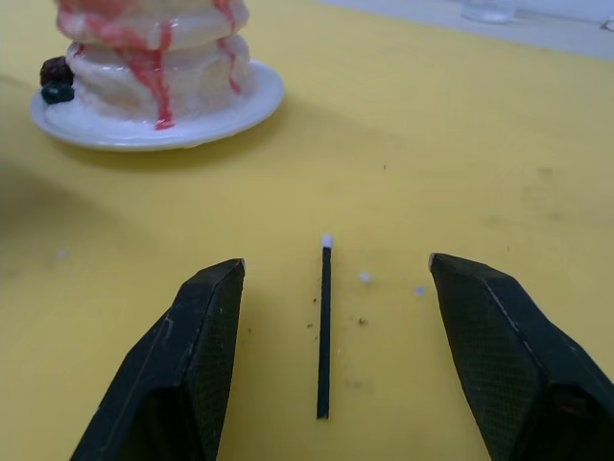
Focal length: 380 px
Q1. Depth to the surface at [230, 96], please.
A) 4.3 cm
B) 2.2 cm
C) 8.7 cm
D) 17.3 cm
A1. D) 17.3 cm

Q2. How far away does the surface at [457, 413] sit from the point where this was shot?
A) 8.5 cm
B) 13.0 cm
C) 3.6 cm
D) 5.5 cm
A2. A) 8.5 cm

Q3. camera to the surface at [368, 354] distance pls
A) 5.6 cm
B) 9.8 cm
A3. B) 9.8 cm

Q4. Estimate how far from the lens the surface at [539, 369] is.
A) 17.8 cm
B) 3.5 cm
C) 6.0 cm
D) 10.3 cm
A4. C) 6.0 cm

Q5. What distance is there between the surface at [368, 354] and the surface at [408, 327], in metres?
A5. 0.014 m

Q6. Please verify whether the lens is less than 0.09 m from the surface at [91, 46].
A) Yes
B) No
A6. B) No

